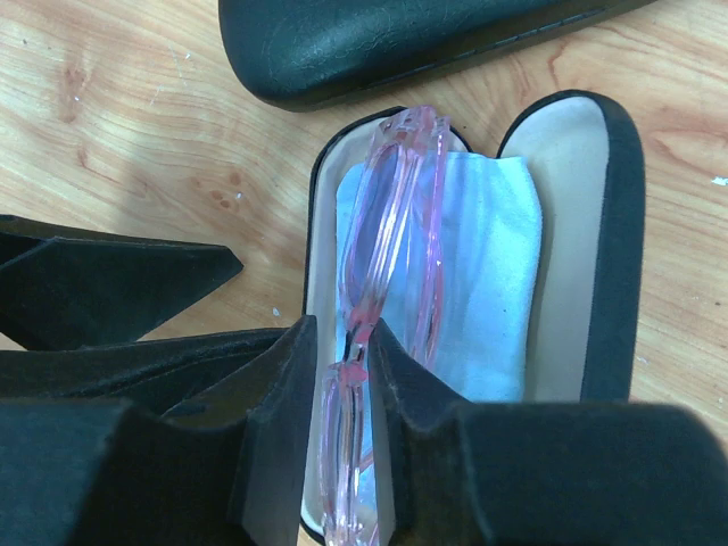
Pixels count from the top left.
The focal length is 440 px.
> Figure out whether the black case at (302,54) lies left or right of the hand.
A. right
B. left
B.
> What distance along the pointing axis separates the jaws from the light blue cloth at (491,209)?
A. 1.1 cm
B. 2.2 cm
B.
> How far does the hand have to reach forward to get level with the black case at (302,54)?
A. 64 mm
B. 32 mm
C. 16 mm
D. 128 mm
A.
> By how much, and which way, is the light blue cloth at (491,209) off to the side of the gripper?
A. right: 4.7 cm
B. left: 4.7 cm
A.
